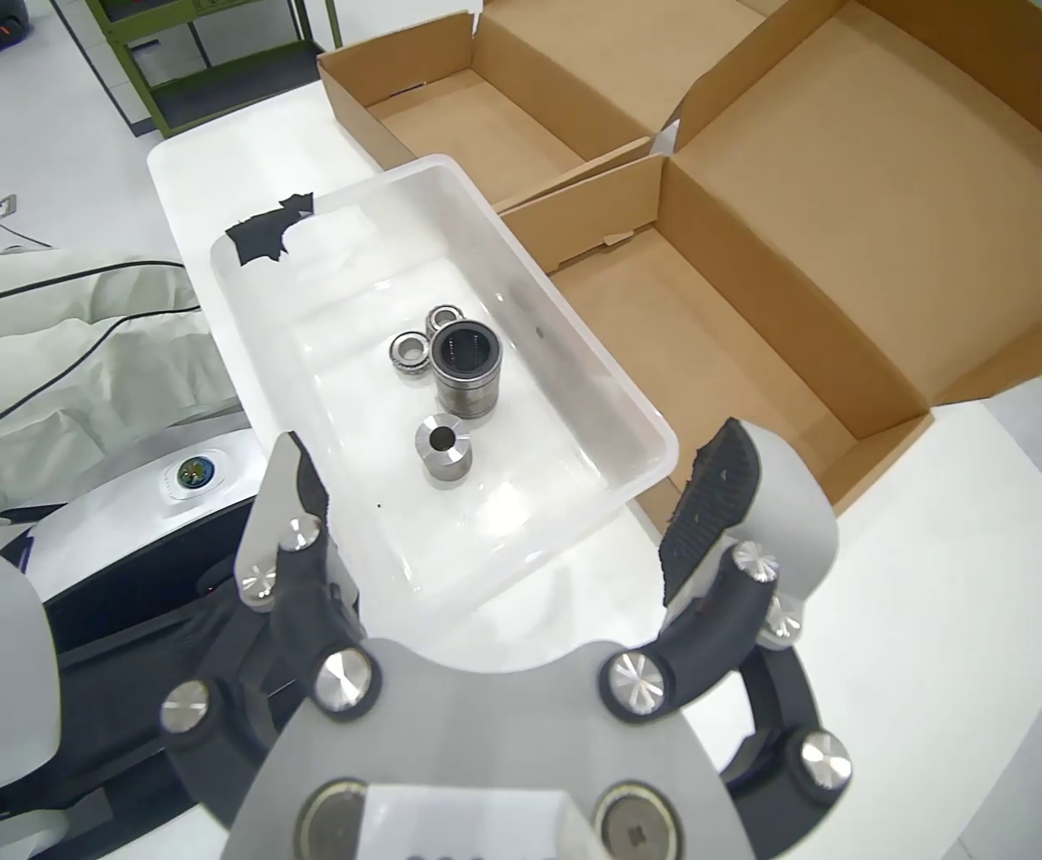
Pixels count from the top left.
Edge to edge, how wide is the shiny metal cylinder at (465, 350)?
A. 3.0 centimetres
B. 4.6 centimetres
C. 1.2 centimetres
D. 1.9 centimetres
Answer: B. 4.6 centimetres
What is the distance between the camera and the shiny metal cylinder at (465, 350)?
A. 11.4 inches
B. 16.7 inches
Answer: A. 11.4 inches
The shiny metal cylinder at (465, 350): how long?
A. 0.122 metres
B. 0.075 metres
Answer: B. 0.075 metres
